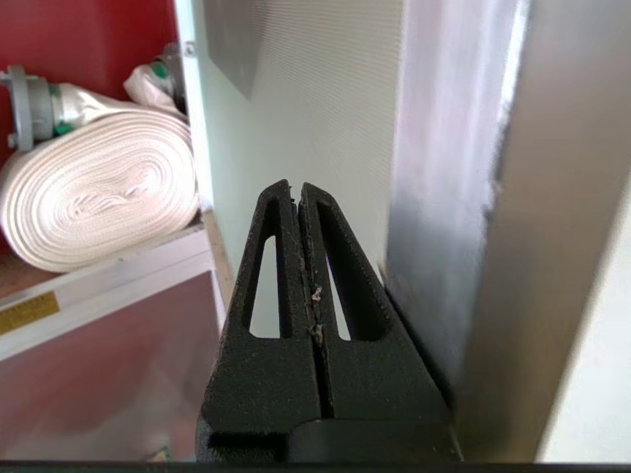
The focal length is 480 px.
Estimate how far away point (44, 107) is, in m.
0.592
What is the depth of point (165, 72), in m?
0.691
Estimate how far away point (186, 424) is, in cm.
85.6
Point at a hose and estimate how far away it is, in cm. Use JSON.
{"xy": [96, 194], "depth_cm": 65.0}
